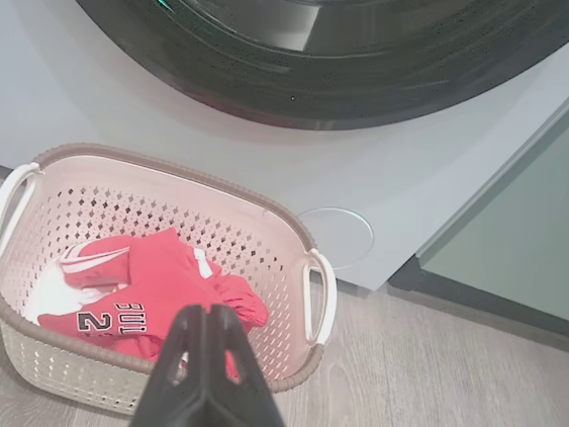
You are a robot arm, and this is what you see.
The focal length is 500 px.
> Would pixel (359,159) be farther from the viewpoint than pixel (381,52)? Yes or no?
Yes
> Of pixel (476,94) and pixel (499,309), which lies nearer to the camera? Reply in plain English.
Pixel (476,94) is closer to the camera.
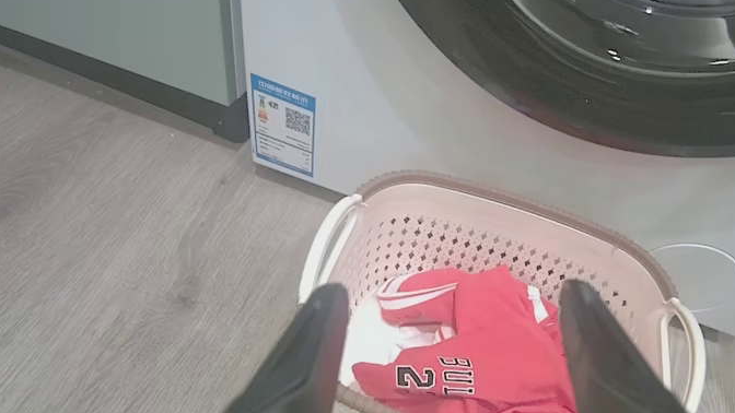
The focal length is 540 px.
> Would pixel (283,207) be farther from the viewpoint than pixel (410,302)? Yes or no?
Yes
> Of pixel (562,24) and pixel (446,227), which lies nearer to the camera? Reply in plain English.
Pixel (562,24) is closer to the camera.
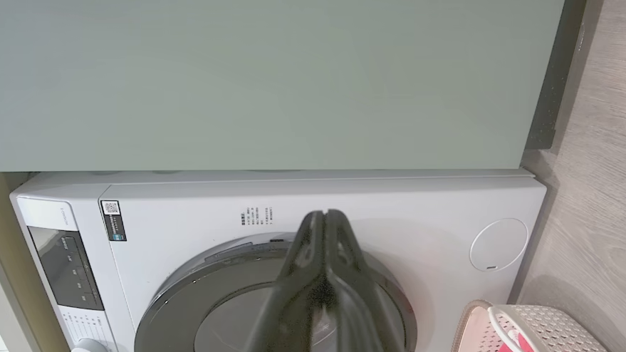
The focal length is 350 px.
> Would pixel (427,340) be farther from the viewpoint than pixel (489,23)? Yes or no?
Yes
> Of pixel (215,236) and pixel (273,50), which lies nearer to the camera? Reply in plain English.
Pixel (273,50) is closer to the camera.
